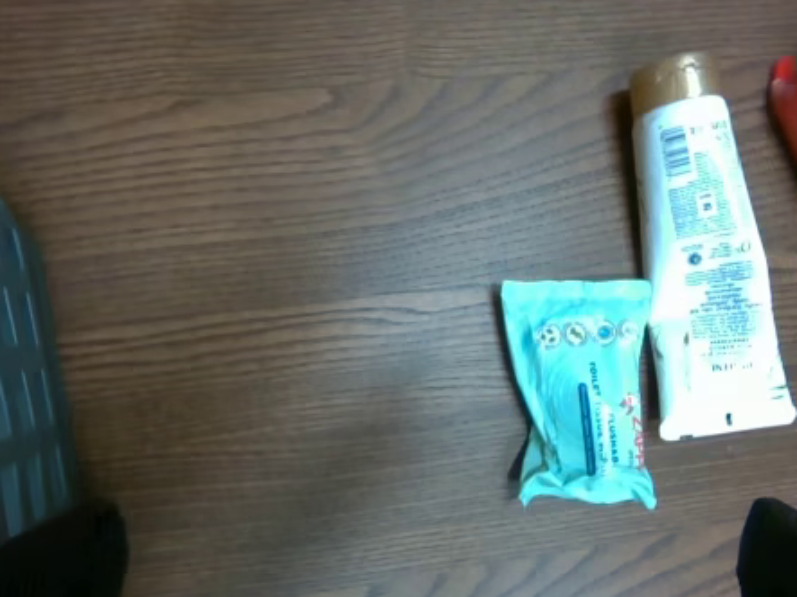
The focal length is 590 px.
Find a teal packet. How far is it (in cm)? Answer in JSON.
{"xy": [574, 320], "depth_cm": 32.4}
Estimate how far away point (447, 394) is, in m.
0.34
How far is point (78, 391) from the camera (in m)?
0.32
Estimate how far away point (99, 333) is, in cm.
31.7
